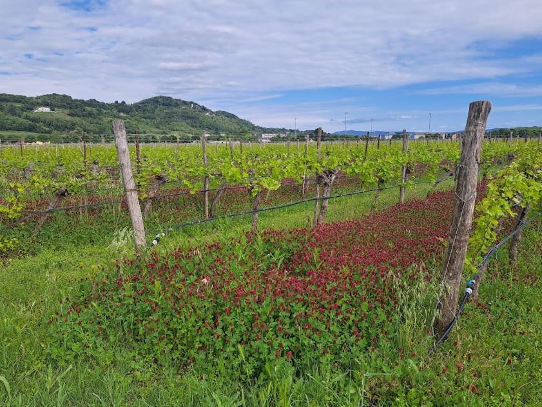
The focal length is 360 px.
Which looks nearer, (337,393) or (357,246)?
(337,393)

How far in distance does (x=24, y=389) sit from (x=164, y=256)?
2.23 meters

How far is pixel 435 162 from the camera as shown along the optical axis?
14.6 m

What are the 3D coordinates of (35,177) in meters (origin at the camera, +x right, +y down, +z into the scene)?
(-6.03, -0.68, 9.25)

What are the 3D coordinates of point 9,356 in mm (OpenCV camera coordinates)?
(-2553, 1490, 3527)

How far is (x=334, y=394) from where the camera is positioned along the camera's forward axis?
289 cm

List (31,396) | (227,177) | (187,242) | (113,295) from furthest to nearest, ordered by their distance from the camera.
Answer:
(227,177)
(187,242)
(113,295)
(31,396)

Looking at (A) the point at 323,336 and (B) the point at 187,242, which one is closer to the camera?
(A) the point at 323,336

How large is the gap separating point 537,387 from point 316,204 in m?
6.34

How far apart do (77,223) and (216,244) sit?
6287 mm

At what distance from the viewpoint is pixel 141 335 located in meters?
3.77

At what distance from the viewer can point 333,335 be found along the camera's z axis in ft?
11.6

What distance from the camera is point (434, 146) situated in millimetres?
23234

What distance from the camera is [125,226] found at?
9.78 m

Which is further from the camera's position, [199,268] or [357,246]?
[357,246]

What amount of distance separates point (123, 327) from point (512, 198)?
5.56 m

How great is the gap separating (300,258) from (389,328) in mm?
1810

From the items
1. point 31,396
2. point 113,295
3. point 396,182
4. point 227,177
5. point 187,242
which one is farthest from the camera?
point 396,182

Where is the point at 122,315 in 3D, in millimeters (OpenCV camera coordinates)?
(-1664, 1252, 4059)

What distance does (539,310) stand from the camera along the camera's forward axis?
4.55 meters

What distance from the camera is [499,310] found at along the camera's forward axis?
450cm

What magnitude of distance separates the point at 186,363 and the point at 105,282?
62.4 inches

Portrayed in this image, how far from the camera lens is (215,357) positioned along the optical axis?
340 centimetres
